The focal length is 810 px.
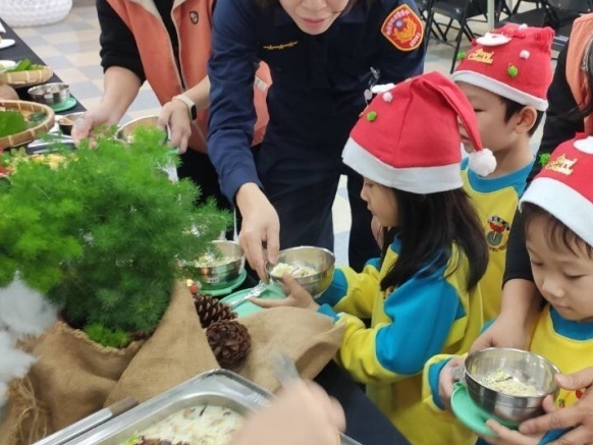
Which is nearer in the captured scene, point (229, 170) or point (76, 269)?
point (76, 269)

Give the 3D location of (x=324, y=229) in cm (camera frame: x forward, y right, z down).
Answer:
(216, 8, 2)

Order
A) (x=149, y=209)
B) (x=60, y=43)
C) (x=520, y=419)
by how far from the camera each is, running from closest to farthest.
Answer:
(x=520, y=419) → (x=149, y=209) → (x=60, y=43)

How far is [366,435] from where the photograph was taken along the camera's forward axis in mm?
1099

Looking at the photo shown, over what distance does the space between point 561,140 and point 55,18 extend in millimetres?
6758

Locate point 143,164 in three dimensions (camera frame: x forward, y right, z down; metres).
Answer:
(1.16, -0.21, -0.08)

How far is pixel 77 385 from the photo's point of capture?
1.13 meters

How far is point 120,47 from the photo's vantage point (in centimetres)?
239

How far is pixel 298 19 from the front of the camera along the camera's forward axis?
1.67m

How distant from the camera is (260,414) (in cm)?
67

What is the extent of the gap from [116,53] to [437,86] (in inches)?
50.9

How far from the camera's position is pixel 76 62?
6236 mm

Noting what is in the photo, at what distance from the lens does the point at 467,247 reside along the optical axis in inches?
53.2

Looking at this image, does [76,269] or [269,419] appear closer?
[269,419]

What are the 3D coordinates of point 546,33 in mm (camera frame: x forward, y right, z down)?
(1805, 575, -437)

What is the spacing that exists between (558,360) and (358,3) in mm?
973

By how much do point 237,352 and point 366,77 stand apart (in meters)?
0.90

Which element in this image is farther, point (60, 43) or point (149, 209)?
point (60, 43)

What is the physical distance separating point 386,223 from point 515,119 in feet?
1.55

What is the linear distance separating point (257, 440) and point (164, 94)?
1.87 meters

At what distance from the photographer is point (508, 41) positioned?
5.73 ft

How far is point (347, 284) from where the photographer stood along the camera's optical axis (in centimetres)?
163

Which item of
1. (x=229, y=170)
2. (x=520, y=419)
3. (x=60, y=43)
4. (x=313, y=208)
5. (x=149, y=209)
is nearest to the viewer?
(x=520, y=419)
